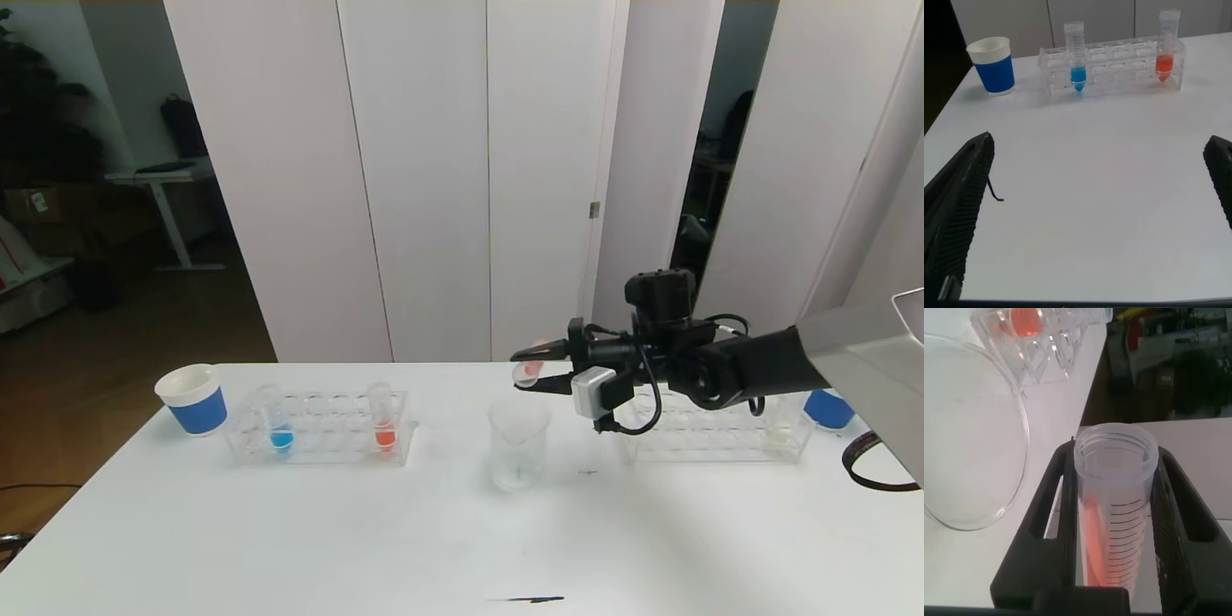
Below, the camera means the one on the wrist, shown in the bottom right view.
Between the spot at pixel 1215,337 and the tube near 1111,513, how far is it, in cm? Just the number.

318.8

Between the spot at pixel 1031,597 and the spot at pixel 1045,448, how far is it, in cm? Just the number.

32.1

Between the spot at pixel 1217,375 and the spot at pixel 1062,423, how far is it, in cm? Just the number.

289.4

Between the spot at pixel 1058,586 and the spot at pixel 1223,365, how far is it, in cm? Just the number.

327.6

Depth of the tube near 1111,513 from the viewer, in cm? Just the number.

11.2

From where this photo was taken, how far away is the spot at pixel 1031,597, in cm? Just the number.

6.3

